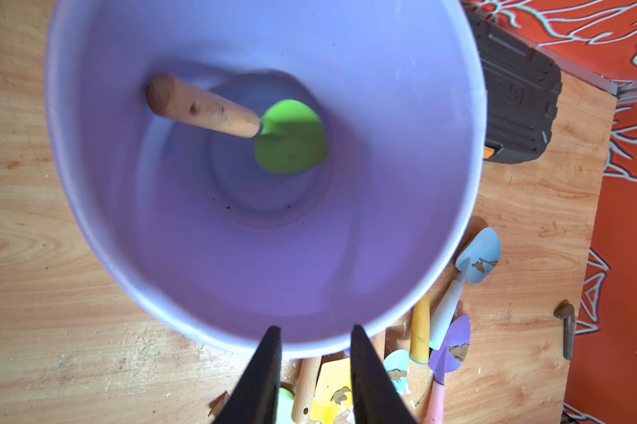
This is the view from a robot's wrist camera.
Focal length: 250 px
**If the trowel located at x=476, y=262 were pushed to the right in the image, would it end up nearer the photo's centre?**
no

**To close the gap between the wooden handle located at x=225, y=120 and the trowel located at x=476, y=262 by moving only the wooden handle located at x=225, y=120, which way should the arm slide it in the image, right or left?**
right

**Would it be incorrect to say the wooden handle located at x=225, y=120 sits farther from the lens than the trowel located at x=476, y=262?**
yes

